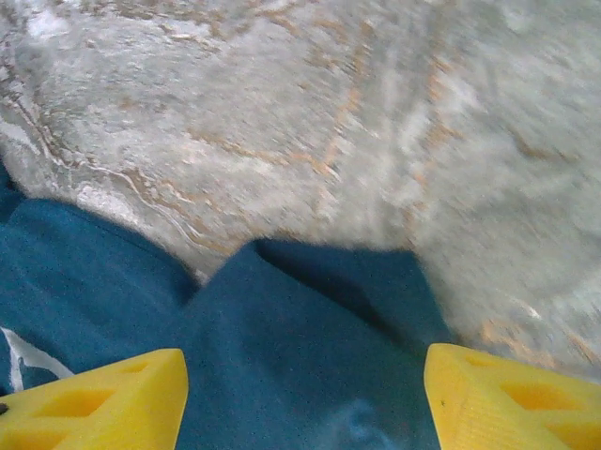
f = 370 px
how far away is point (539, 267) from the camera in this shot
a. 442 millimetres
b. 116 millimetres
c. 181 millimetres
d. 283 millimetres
b
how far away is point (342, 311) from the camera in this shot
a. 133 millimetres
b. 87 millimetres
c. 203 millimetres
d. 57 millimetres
a
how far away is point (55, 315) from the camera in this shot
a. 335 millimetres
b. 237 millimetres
b
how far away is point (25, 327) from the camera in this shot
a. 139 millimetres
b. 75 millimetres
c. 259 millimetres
c
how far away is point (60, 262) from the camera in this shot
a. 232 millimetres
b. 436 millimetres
a
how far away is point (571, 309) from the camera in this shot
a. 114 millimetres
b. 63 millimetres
a
